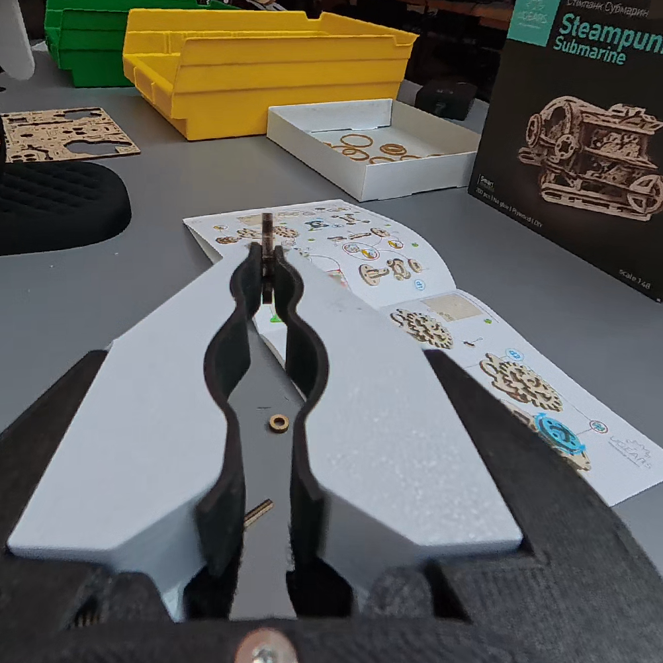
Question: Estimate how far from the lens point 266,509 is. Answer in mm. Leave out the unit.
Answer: 210

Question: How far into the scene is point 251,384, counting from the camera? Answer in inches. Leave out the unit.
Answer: 10.4

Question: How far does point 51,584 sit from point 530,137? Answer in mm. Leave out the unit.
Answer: 449

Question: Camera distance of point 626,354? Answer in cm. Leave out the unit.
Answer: 32.6

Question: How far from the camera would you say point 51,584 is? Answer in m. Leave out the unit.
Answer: 0.060

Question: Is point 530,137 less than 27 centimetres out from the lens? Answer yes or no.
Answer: no

